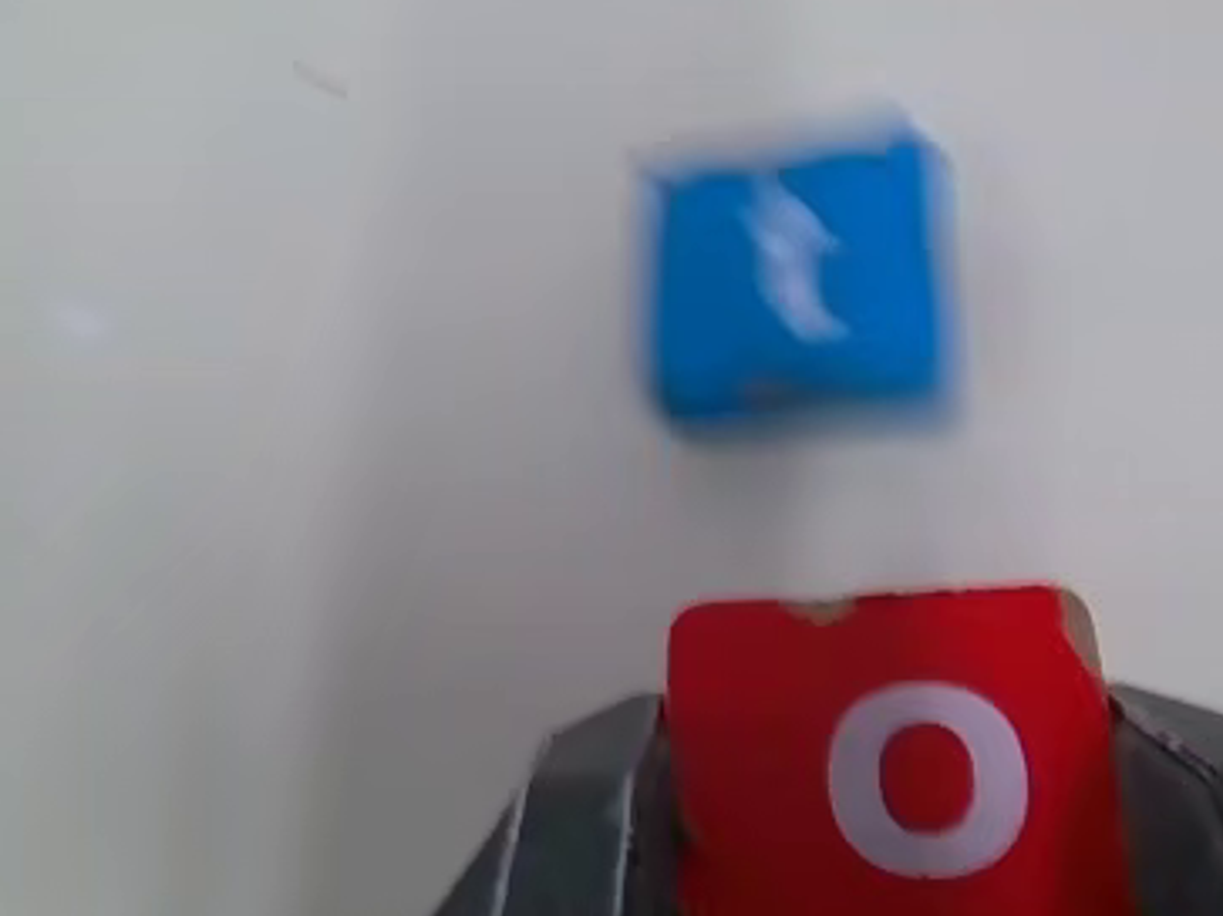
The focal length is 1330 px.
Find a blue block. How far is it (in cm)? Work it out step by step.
Location: (793, 264)
Edge pixels: (654, 288), (936, 264)
Size in pixels = √((936 − 654)² + (288 − 264)²) = 283 px
Physical size ≈ 2.8 cm
Depth = focal length × physical size / size in pixels = 1330 × 2.8 / 283 = 13.2 cm
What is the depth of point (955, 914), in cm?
9.0
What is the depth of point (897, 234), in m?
0.132
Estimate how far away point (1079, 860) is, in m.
0.089
